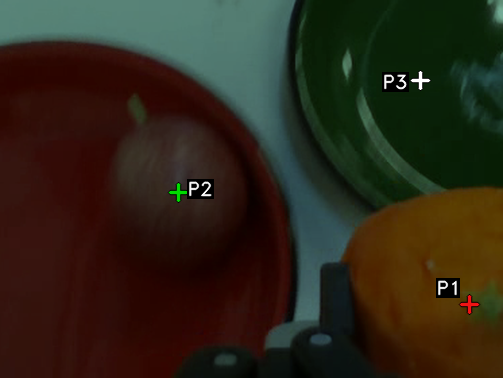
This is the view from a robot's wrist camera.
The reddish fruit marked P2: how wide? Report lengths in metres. 0.060 meters
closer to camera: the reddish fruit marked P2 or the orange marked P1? The orange
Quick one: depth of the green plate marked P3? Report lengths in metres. 0.412 meters
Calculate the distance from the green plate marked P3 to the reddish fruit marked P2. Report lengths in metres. 0.143 meters
